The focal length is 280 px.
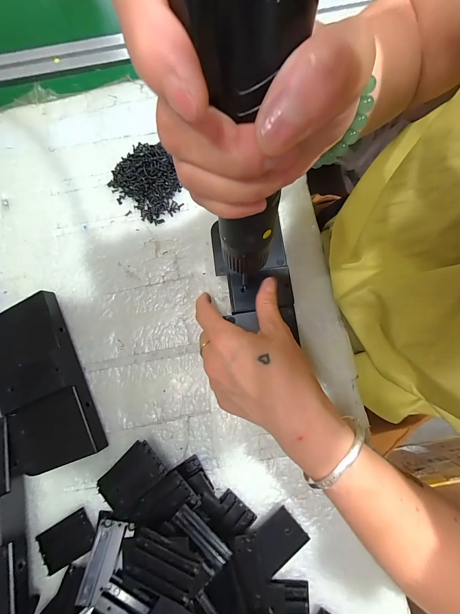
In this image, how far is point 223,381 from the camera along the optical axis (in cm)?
20.9

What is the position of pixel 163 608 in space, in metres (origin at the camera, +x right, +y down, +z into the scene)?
(-0.050, 0.228, 0.213)

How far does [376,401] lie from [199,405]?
240 millimetres

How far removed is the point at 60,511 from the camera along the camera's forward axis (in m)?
0.270

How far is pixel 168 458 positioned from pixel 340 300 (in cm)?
22.5

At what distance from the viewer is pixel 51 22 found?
0.826 meters

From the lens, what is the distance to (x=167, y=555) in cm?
22.0

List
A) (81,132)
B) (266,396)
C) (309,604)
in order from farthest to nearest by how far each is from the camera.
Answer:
(81,132) → (309,604) → (266,396)

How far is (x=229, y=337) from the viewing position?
209mm

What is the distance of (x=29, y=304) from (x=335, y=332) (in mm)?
312

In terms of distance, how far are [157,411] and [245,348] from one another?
134mm

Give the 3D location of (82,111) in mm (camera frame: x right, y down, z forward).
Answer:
(-176, -234, 341)

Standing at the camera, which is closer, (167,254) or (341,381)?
(341,381)

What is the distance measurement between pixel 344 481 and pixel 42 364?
0.885 feet

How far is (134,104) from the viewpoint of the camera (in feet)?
1.104

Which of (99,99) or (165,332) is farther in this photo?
(99,99)

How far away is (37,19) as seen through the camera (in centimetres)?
81.4

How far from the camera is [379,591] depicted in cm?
23.9

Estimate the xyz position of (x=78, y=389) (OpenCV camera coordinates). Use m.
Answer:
(-0.145, 0.079, 0.274)

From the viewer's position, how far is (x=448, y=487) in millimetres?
677

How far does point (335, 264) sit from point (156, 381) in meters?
0.214

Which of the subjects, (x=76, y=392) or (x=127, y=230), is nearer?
(x=76, y=392)

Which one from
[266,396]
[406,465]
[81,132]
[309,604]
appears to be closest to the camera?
[266,396]
